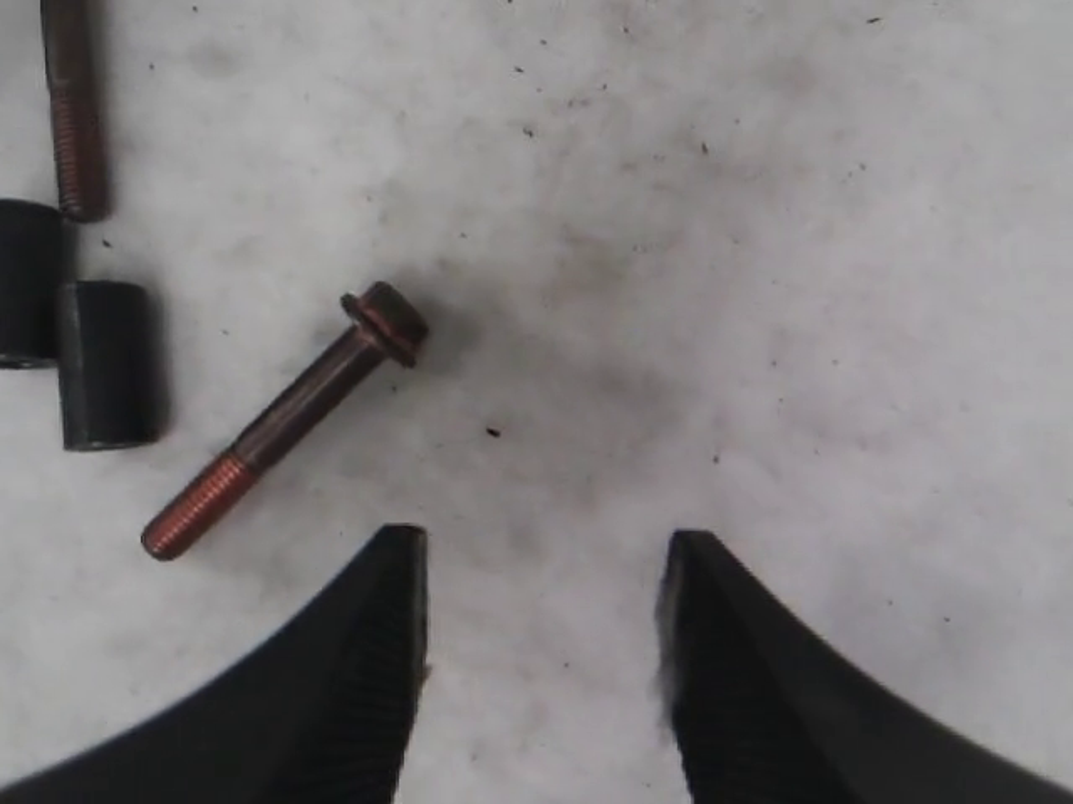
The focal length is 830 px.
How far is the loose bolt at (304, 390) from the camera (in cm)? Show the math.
True size ≈ 6.2 cm
Endpoints: (183, 489), (410, 304)
Size in the image = √((410 - 183)² + (489 - 304)²) = 293 px
Distance = focal length · true size / size in the image = 830 · 6.2 / 293 = 17.6 cm
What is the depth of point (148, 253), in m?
0.192
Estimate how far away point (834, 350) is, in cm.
18.2
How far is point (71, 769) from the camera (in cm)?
6.0
